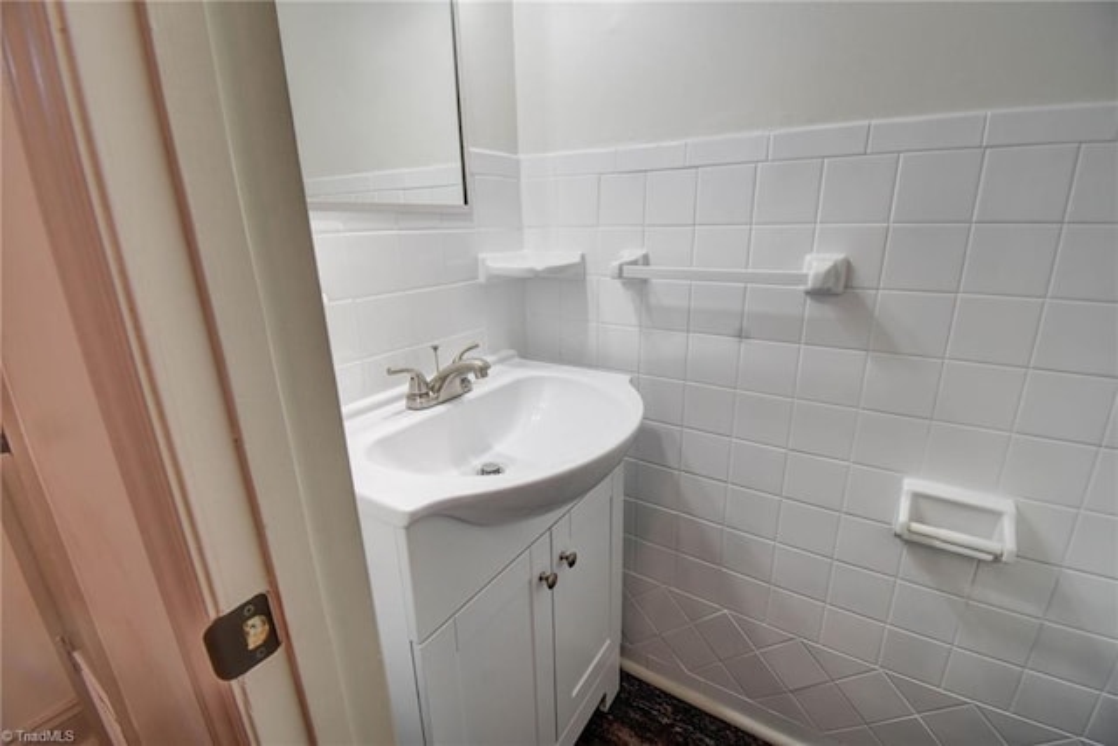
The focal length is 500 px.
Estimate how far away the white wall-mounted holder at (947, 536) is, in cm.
91.2
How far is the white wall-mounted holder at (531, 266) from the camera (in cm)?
122.1
